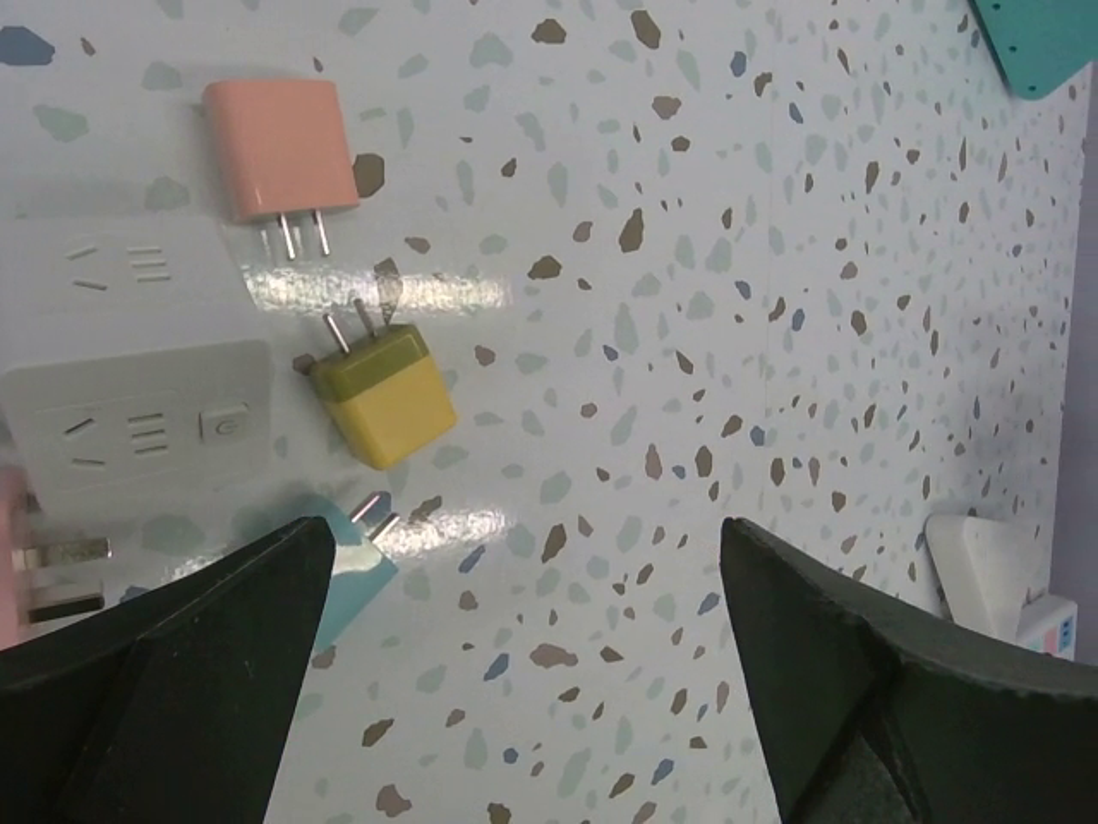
Which side of the yellow plug at (386, 395), left or right in the image, would need padding to protect it from a sideways knock against the white socket block at (146, 421)? left
Suppose someone mistakenly exchanged the positions of the white socket block at (146, 421) and the yellow plug at (386, 395). Would the yellow plug at (386, 395) end up on the right or left of the white socket block at (146, 421) from this camera's view? left
Starting at the camera, which would the arm touch after the shorter straight move, the yellow plug at (386, 395) or the white socket block at (146, 421)? the white socket block
Trimming the image upward from its lower edge, which of the yellow plug at (386, 395) or the pink plug at (278, 145) is the last to be trimmed off? the pink plug
